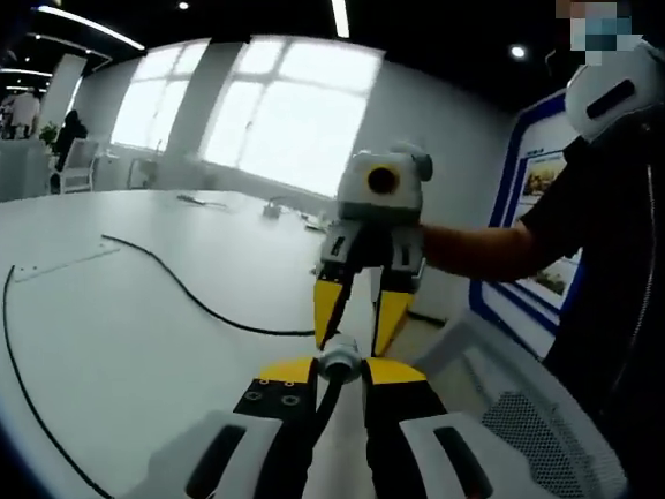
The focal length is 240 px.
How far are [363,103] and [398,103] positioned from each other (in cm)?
36.2

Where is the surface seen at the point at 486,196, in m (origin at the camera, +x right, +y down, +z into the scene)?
(1.609, -0.555, 2.143)

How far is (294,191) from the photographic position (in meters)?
2.453

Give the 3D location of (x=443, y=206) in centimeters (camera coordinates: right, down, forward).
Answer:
(110.8, -42.9, 225.0)

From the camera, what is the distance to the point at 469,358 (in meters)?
0.232

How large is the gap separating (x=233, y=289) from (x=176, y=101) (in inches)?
143.23

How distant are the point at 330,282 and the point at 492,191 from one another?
2.650 m

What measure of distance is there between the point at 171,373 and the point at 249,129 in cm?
279.2

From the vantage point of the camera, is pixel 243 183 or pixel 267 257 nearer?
pixel 267 257

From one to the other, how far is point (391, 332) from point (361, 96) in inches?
104.30

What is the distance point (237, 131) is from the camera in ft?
8.056

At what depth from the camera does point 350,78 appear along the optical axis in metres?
2.167

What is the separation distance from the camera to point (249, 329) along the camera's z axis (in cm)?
34.8

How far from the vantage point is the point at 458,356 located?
24.8 centimetres

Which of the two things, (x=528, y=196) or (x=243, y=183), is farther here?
(x=243, y=183)

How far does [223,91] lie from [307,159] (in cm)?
152.7

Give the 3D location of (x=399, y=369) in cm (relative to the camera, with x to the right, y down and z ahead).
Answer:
(2.9, 5.3, 9.7)

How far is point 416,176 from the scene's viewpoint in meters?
0.197

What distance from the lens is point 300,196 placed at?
2453 mm

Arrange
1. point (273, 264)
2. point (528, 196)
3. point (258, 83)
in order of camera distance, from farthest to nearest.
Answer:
point (258, 83) > point (528, 196) > point (273, 264)

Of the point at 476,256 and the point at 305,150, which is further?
the point at 305,150

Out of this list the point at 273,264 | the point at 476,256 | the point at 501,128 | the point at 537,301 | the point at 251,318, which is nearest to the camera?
the point at 476,256

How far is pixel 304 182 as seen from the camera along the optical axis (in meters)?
2.440
